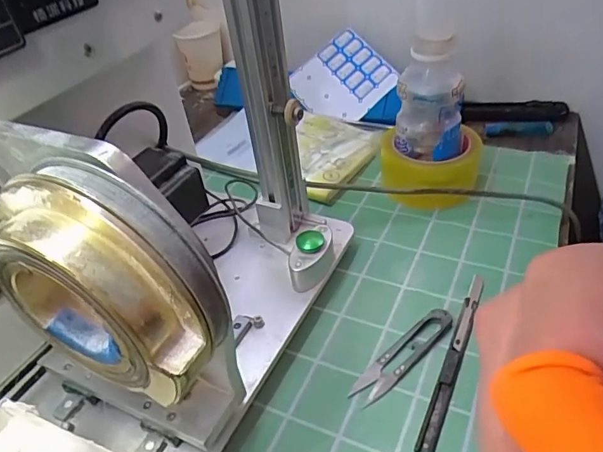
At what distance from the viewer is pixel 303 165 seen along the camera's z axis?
542 mm

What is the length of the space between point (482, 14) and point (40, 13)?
467 millimetres

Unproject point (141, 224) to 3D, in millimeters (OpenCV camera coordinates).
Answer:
(-65, -1, 194)

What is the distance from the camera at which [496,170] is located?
0.515m

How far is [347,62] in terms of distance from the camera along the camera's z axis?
63.9 cm

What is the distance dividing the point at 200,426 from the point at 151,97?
0.855ft

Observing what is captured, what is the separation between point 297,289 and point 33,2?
256 millimetres

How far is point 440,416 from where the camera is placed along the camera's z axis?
1.026ft

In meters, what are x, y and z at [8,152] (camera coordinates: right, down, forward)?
(-0.143, -0.036, 0.237)

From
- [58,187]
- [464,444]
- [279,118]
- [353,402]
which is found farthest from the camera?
[279,118]

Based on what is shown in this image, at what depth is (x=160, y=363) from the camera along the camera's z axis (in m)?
0.201

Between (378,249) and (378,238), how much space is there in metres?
0.016

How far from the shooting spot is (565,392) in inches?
3.46

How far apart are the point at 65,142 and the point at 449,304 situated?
0.985 ft

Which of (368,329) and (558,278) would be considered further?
(368,329)

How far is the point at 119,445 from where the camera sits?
30.4 cm

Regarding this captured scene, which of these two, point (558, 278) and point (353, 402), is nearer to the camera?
point (558, 278)

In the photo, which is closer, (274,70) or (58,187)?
(58,187)

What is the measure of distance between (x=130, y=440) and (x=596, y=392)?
0.294 meters

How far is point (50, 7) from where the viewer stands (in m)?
0.289

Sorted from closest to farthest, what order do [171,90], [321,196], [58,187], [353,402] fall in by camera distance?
[58,187], [353,402], [171,90], [321,196]

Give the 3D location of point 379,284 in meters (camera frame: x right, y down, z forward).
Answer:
(0.068, 0.051, 0.411)

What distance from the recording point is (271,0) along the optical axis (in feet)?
1.081
